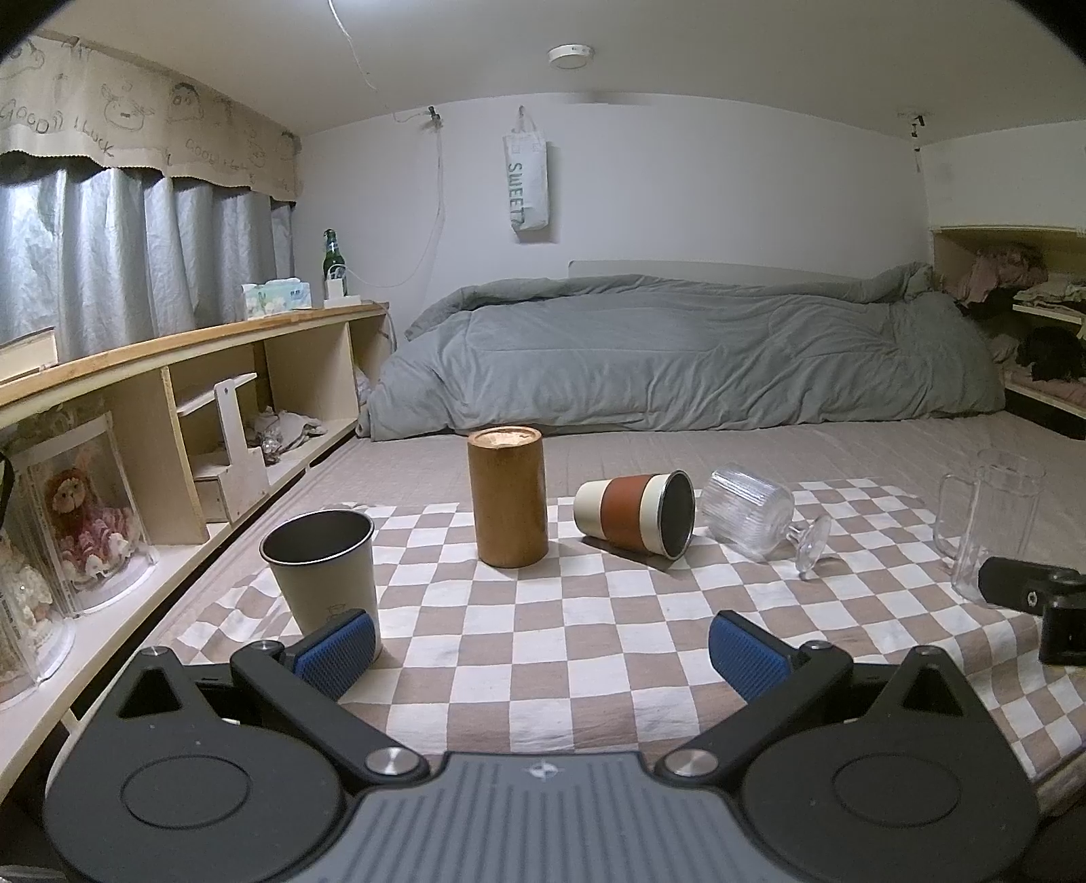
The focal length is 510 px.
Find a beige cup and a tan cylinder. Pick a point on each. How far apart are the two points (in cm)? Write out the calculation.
Beige cup: pixel (643, 513), depth: about 44.6 cm
Tan cylinder: pixel (503, 455), depth: about 43.9 cm
Difference across the image: about 13.3 cm
Depth difference = 44.6 - 43.9 = 0.7 cm
Distance = sqrt(difference across the image^2 + depth difference^2) = sqrt(13.3^2 + 0.7^2) = 13.3 cm
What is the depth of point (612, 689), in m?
0.318
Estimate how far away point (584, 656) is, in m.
0.351
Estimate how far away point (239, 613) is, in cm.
44.3
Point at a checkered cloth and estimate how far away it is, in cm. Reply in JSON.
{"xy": [582, 648], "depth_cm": 36.0}
